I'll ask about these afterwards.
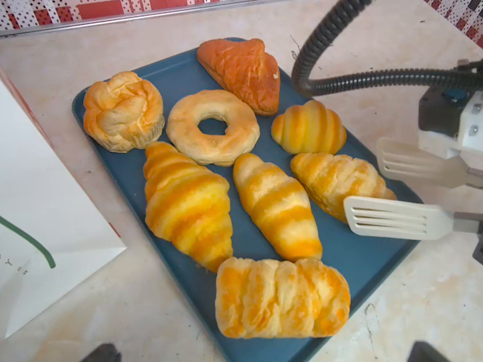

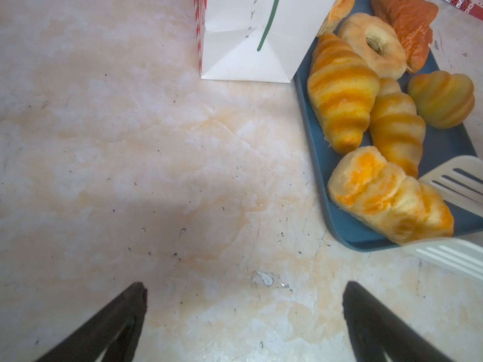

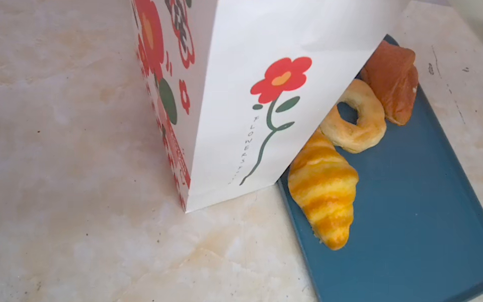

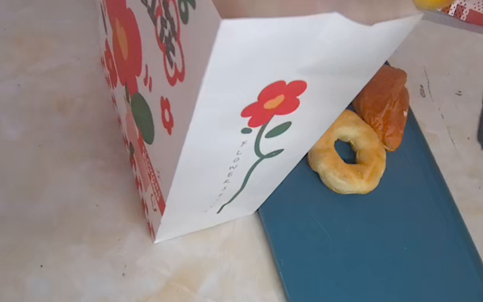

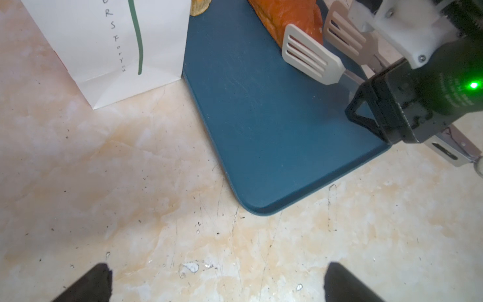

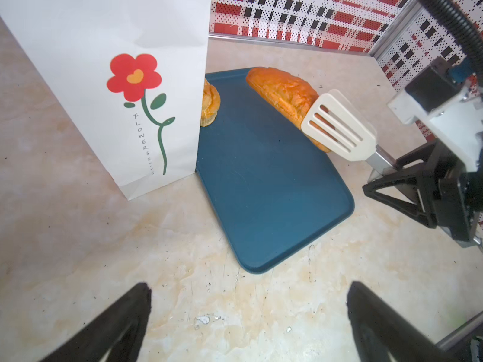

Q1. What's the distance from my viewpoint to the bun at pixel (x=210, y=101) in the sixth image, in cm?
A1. ~36.7 centimeters

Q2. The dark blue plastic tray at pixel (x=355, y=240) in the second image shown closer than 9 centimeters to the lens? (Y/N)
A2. N

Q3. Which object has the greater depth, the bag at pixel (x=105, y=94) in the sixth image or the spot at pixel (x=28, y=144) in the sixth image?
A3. The spot at pixel (x=28, y=144) in the sixth image

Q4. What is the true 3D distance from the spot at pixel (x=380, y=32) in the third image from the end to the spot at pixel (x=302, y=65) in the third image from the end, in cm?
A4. ~4.0 centimeters

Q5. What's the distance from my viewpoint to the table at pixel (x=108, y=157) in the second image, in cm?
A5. ~18.0 centimeters

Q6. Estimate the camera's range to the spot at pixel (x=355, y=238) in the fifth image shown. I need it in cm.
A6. ~30.1 centimeters

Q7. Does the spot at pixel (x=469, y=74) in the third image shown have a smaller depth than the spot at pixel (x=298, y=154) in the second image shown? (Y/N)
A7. N

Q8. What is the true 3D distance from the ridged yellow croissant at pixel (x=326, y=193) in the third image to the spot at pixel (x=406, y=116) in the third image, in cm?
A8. ~18.7 centimeters

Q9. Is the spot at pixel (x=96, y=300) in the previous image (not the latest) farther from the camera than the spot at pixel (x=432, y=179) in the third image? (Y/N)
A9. N

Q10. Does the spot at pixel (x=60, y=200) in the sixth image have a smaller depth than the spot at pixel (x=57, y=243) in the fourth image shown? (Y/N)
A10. Y

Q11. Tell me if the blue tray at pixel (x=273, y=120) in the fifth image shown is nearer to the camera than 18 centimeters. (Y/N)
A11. N

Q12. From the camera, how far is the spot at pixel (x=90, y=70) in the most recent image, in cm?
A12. ~13.8 centimeters

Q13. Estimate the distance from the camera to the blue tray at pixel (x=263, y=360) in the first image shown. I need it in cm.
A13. ~24.9 centimeters

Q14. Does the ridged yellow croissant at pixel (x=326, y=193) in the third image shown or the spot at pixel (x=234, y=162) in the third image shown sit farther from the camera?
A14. The ridged yellow croissant at pixel (x=326, y=193) in the third image shown

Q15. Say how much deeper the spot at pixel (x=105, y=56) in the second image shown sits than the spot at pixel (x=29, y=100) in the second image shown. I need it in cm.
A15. ~2.8 centimeters

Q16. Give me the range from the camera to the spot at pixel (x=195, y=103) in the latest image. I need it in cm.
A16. ~21.4 centimeters

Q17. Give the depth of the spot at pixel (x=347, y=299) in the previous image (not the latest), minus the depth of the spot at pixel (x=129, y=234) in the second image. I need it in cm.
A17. -8.7 centimeters

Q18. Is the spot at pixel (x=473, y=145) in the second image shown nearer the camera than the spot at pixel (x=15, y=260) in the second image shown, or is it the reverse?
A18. The spot at pixel (x=15, y=260) in the second image shown

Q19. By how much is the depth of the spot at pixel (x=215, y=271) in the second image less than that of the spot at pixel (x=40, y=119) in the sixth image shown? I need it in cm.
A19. 15.6 centimeters

